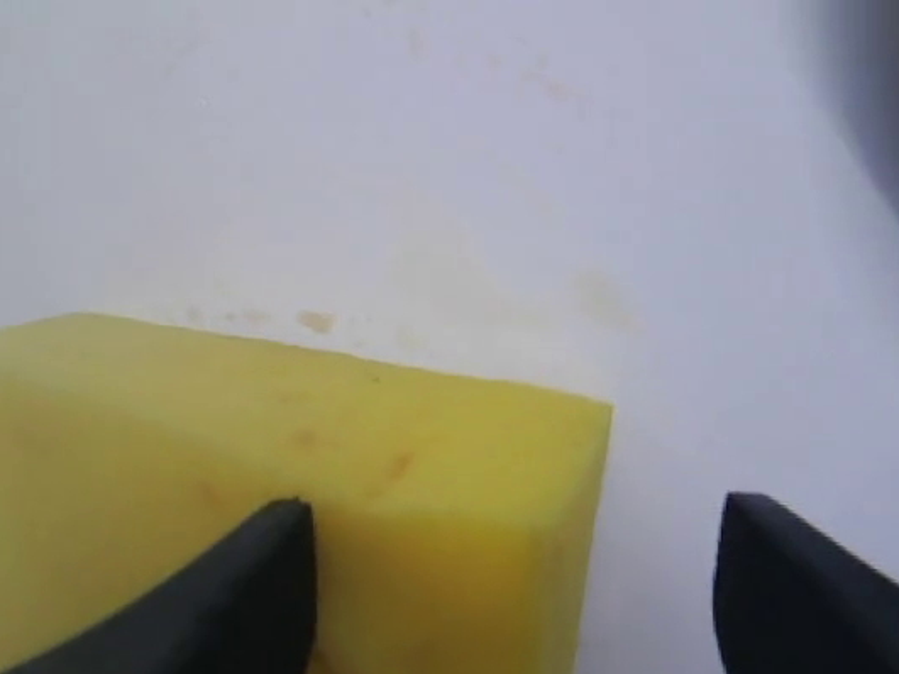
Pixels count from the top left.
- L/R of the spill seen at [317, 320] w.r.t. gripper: Left.
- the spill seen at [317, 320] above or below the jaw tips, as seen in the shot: Above.
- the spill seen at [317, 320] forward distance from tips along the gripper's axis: 7.1 centimetres.
